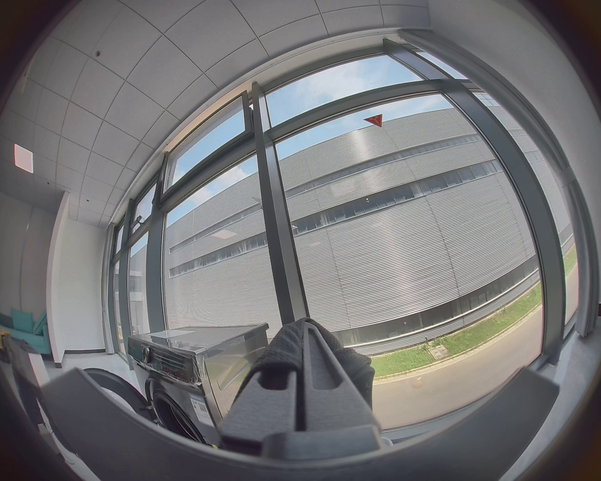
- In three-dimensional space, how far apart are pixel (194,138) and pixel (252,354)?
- about 2.21 m
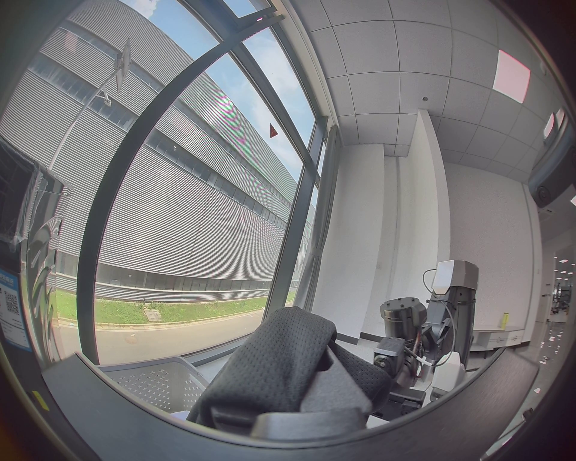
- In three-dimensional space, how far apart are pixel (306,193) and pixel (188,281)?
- about 1.30 m
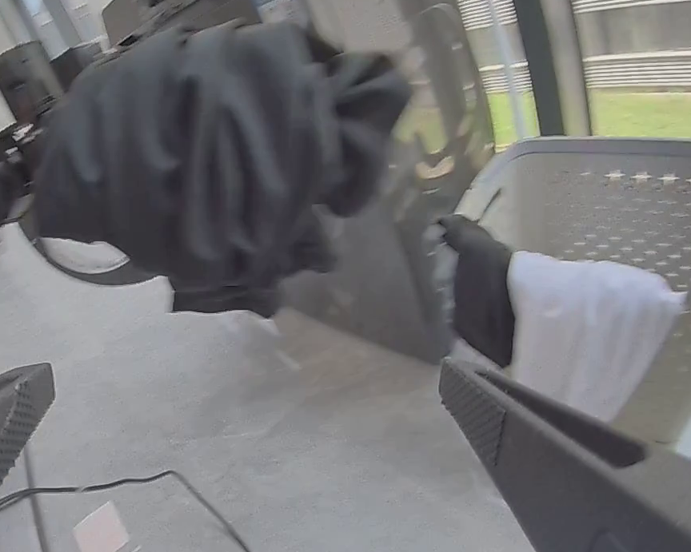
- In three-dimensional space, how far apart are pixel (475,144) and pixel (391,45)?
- about 0.27 m
